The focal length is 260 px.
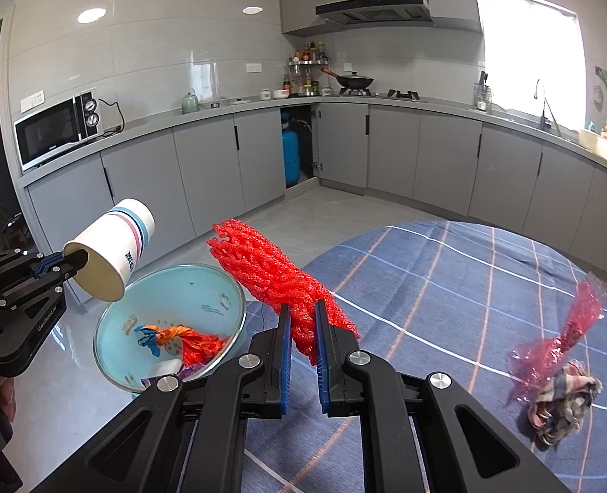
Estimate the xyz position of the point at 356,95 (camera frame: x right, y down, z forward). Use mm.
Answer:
(416, -1163, 1778)

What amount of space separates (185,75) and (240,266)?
1.99 metres

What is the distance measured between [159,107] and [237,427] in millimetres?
1963

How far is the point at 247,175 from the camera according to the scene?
1.61 meters

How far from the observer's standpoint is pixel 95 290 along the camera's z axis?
0.18 metres

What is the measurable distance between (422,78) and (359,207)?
128.4 centimetres

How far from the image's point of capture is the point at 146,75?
1256 millimetres

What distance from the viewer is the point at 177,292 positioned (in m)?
0.39

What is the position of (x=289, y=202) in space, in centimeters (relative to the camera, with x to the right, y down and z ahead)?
(-10.6, -33.5, 200.0)

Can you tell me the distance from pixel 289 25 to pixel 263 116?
127.6cm

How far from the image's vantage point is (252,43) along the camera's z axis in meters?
1.75

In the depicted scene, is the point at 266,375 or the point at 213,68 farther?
the point at 213,68

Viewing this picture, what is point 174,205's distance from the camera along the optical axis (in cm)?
127.4

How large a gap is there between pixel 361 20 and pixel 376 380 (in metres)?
2.62

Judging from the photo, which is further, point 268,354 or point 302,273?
point 302,273

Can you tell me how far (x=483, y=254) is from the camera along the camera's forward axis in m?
0.34

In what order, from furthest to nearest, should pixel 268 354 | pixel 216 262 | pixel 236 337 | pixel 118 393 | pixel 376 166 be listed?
pixel 376 166, pixel 216 262, pixel 118 393, pixel 236 337, pixel 268 354

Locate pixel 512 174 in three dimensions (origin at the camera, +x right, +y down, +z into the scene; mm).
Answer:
(1303, -442, 1216)

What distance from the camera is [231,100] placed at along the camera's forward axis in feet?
5.85

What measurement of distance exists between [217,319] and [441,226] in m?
0.41

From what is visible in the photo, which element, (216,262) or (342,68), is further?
(342,68)

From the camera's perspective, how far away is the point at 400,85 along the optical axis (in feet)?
6.14

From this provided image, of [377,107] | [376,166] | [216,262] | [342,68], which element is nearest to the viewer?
[216,262]
